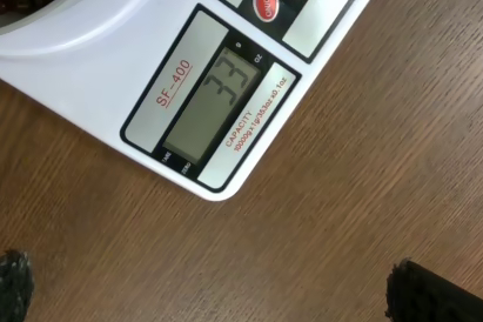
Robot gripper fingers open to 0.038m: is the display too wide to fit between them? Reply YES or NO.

NO

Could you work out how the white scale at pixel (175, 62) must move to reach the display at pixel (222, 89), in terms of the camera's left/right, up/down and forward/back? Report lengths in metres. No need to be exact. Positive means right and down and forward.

(0.02, 0.01, 0.01)

